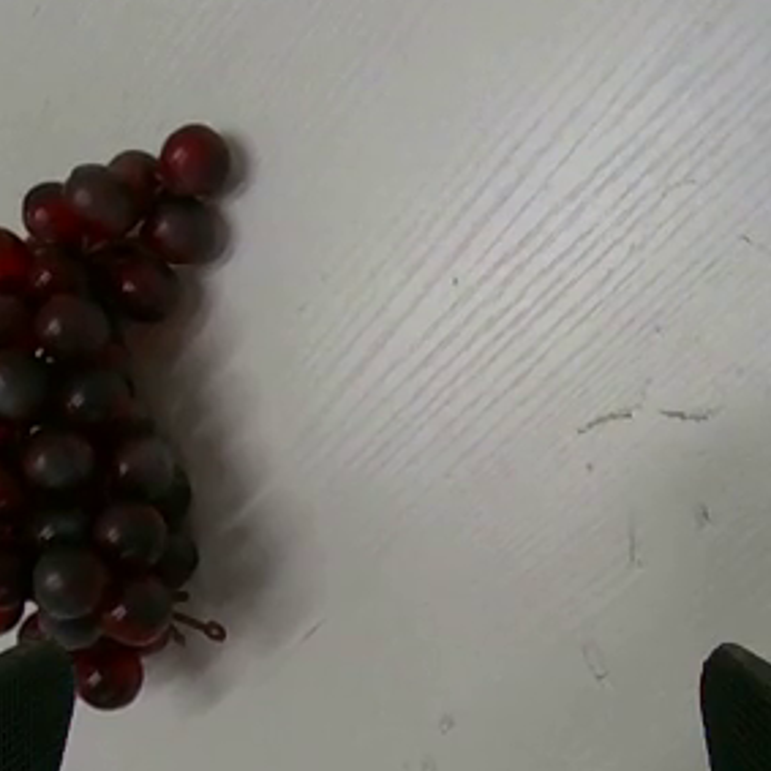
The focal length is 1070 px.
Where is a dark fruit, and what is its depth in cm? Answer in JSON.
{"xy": [194, 156], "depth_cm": 30.7}
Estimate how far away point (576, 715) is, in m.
0.302
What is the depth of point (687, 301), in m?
0.273
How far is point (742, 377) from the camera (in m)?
0.270
